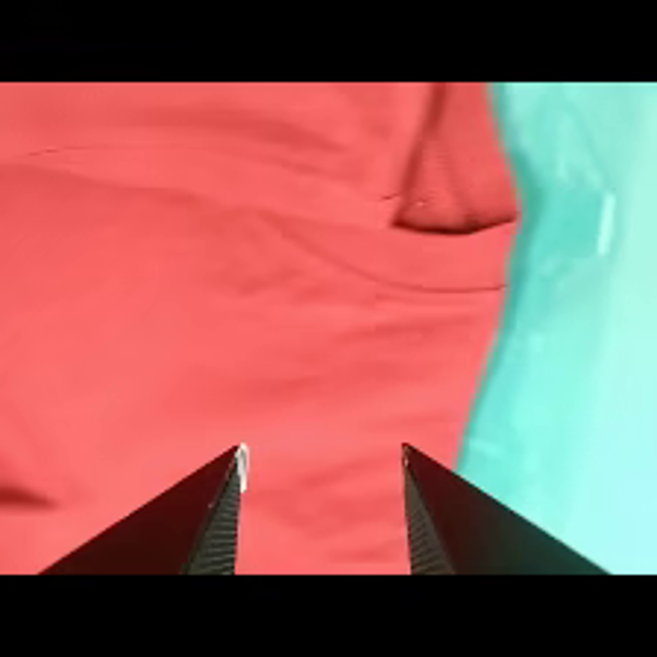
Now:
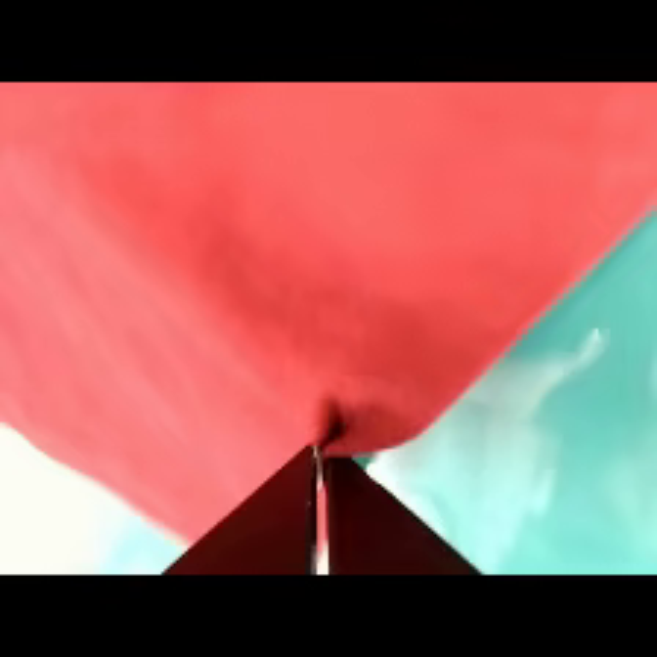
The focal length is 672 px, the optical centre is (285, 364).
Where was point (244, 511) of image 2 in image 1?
on the gripper
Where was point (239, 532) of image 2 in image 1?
on the gripper
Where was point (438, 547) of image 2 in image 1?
on the gripper
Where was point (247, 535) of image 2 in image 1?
on the gripper
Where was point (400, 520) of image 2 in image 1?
on the gripper
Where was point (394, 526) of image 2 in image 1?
on the gripper
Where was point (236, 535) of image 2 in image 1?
on the gripper
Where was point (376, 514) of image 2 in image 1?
on the gripper
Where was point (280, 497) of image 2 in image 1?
on the gripper
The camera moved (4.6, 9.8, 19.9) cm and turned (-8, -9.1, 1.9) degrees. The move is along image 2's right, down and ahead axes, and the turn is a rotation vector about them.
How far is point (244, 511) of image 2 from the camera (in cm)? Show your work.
In image 1: it moves with the camera, so can't triangulate
Depth by eye ≈ 12.5 cm
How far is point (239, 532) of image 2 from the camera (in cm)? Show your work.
In image 1: it moves with the camera, so can't triangulate
Depth by eye ≈ 11.6 cm
